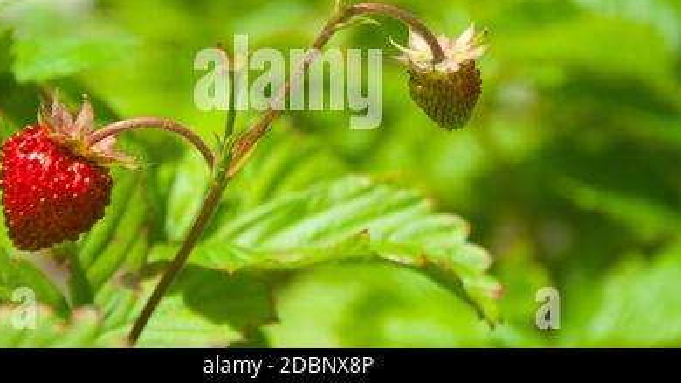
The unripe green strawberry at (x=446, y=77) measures 0.8 cm across.
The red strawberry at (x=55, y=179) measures 1.2 cm across.
